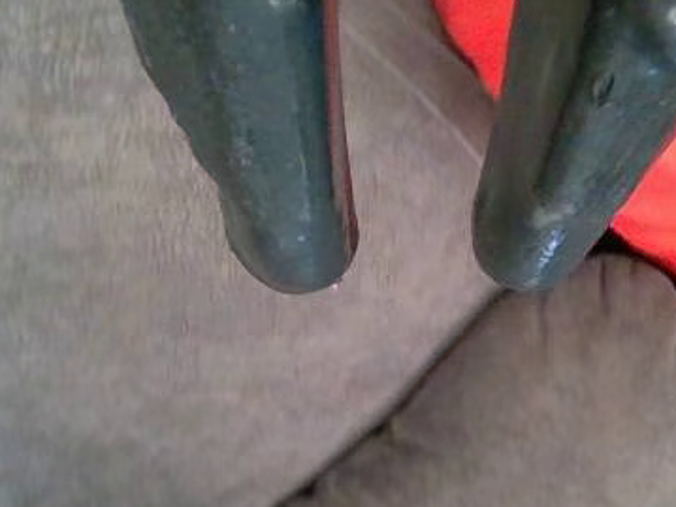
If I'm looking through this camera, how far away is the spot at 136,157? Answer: ~28.1 cm
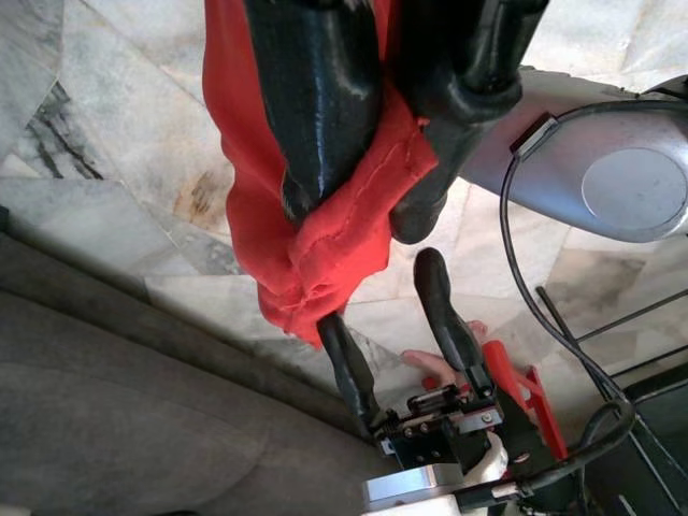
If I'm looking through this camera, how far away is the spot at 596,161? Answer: ~24.9 cm
